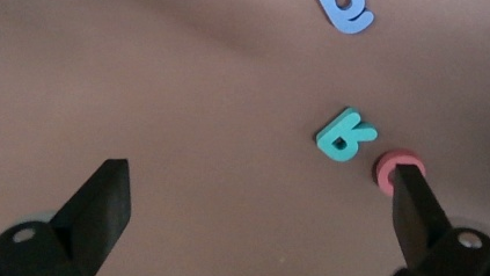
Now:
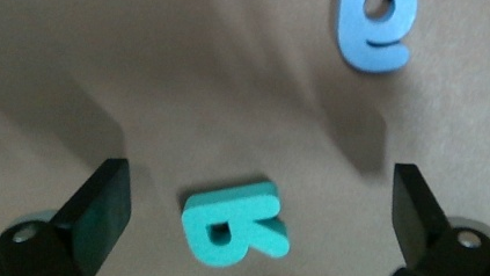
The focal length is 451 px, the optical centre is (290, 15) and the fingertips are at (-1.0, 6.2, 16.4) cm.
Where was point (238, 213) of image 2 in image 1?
[342, 129]
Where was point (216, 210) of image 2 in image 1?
[331, 133]
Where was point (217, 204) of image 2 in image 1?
[330, 130]
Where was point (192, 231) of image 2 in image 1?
[327, 149]
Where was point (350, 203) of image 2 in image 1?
[391, 94]
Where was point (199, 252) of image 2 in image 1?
[336, 157]
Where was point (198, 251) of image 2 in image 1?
[335, 157]
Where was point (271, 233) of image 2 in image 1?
[364, 130]
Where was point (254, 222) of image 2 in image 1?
[352, 129]
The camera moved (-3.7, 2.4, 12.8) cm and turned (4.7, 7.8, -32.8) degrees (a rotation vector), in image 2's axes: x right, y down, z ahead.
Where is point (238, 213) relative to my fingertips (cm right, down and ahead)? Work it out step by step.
Same point in image 1: (342, 129)
Lens distortion: small
Corrected for the turn = (342, 129) rotated by (-4.7, -7.8, 32.8) degrees = (202, 161)
Disparity in y = 161 - 213 = -52 px
Pixels from centre = 161 - 15 = 146 px
Depth = (focal length * move down - pixels from centre * move ahead) / disparity = (451 * 2.4 - 146 * 12.8) / (-52) = (1082.4 - 1868.8) / (-52) = -786.4 / (-52) = 15.1 cm
Right of the camera = (x - centre x) * depth / focal length = (238 - 290) * 15.1 / 451 = -1.7 cm
Down from the camera = (y - centre y) * depth / focal length = (213 - 15) * 15.1 / 451 = 6.6 cm
Offset = (right, down, depth) - fingertips = (-1.7, 6.6, 15.1) - (-1.0, 6.2, 16.4) = (-0.7, 0.4, -1.3) cm
If I closed now, would that point be between the fingertips? yes
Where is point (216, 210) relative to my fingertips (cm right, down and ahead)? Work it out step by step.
Same point in image 1: (331, 133)
Lens distortion: small
Corrected for the turn = (331, 133) rotated by (-4.7, -7.8, 32.8) degrees = (190, 159)
Disparity in y = 159 - 210 = -51 px
Pixels from centre = 159 - 15 = 144 px
Depth = (focal length * move down - pixels from centre * move ahead) / disparity = (451 * 2.4 - 144 * 12.8) / (-51) = (1082.4 - 1843.2) / (-51) = -760.8 / (-51) = 14.9 cm
Right of the camera = (x - centre x) * depth / focal length = (216 - 290) * 14.9 / 451 = -2.4 cm
Down from the camera = (y - centre y) * depth / focal length = (210 - 15) * 14.9 / 451 = 6.4 cm
Offset = (right, down, depth) - fingertips = (-2.4, 6.4, 14.9) - (-1.0, 6.2, 16.4) = (-1.4, 0.2, -1.5) cm
If I closed now, would that point be between the fingertips? yes
